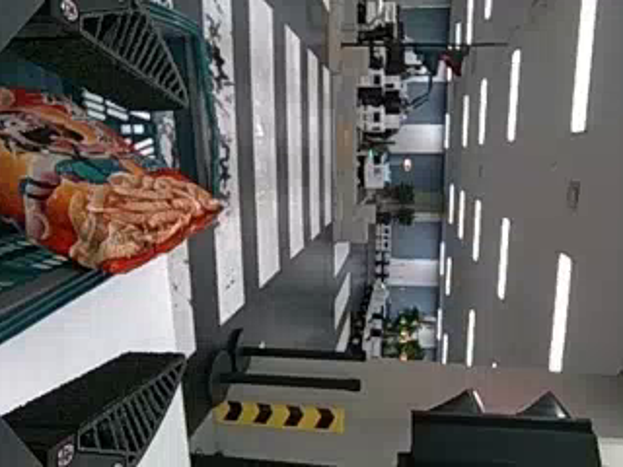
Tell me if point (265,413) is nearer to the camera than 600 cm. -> yep
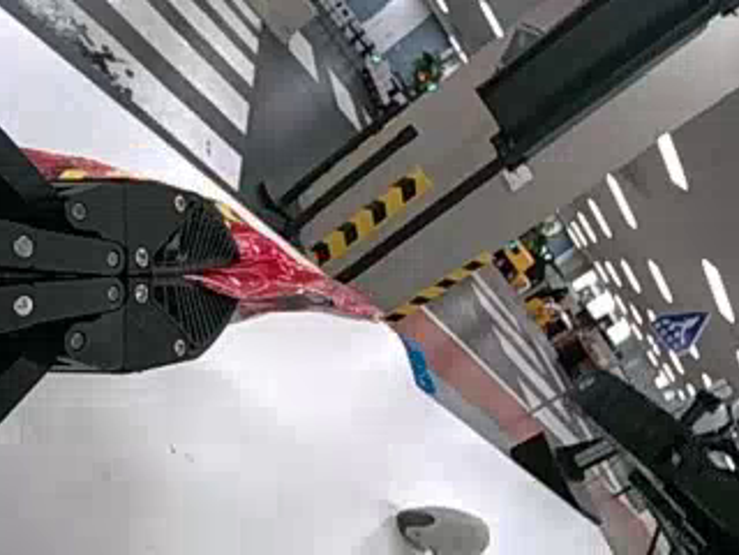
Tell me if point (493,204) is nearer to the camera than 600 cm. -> yep
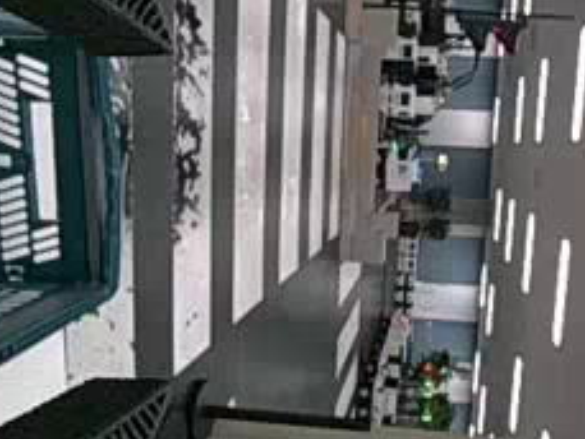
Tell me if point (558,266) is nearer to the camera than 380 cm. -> nope
